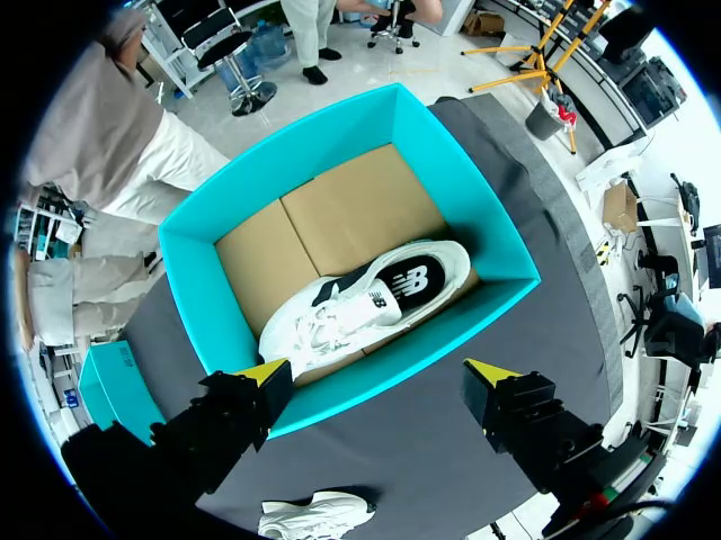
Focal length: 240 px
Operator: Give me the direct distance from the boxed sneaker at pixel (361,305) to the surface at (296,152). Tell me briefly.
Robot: Around 214 mm.
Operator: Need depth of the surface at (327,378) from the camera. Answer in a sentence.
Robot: The surface at (327,378) sits about 321 mm away.
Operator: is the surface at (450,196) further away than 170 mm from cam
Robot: yep
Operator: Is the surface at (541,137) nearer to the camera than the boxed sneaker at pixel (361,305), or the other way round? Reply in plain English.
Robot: The boxed sneaker at pixel (361,305), by the look of it.
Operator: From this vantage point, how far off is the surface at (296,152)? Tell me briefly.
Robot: Somewhere near 267 mm.
